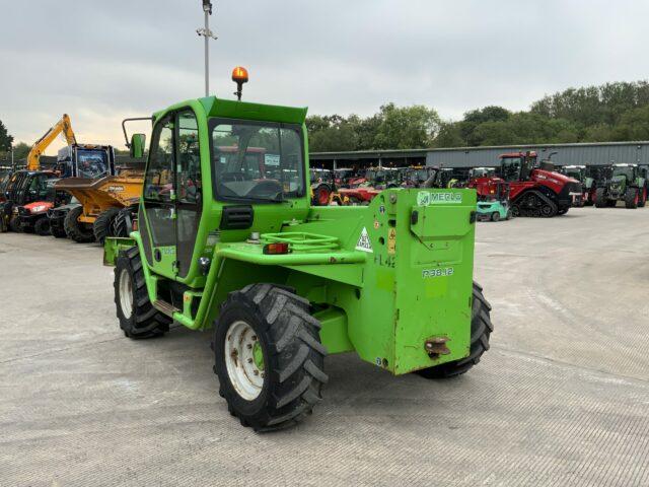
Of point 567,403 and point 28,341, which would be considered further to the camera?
point 28,341

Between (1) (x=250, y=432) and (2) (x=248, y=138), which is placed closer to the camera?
(1) (x=250, y=432)

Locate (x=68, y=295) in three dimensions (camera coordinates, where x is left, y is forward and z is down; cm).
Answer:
(385, 810, 79)

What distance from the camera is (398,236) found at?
139 inches

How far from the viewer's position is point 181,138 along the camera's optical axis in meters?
4.75

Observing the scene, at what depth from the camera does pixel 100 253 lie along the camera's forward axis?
13.0m

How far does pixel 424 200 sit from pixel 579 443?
1.92 meters

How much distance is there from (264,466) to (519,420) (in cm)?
193

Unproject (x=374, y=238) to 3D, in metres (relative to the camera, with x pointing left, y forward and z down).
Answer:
(-0.34, 3.69, -0.03)

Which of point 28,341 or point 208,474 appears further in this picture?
point 28,341

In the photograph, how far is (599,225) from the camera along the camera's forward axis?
19.4 m

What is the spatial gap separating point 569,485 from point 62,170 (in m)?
21.3

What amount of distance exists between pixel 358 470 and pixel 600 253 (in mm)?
11258

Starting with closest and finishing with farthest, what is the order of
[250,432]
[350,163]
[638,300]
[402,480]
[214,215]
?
[402,480] → [250,432] → [214,215] → [638,300] → [350,163]

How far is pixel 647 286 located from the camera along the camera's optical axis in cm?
877

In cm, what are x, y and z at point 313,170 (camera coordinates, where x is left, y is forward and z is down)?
(65, 3284, -442)

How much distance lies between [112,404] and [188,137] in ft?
7.39

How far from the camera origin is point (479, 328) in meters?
4.33

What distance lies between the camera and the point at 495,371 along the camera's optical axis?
16.3ft

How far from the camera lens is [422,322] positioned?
3.67 m

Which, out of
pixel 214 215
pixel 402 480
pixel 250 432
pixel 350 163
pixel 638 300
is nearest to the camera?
pixel 402 480

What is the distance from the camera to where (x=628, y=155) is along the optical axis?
4191 cm

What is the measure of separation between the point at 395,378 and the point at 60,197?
16490 millimetres
